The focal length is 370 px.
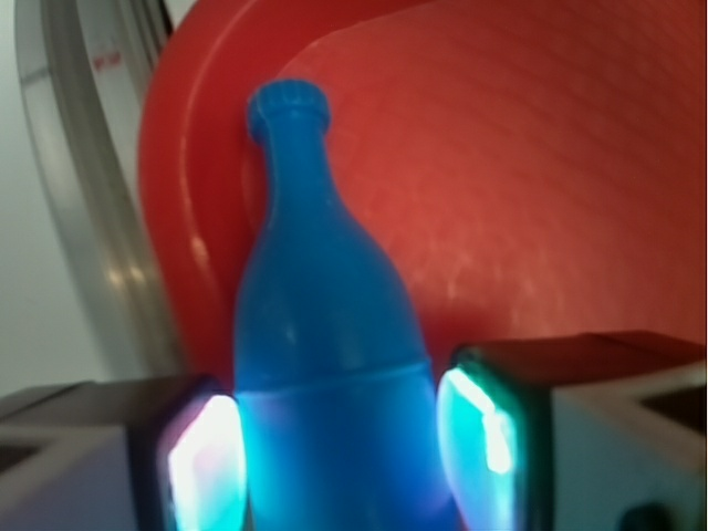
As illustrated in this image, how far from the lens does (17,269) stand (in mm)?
102

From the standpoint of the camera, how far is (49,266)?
0.102 meters
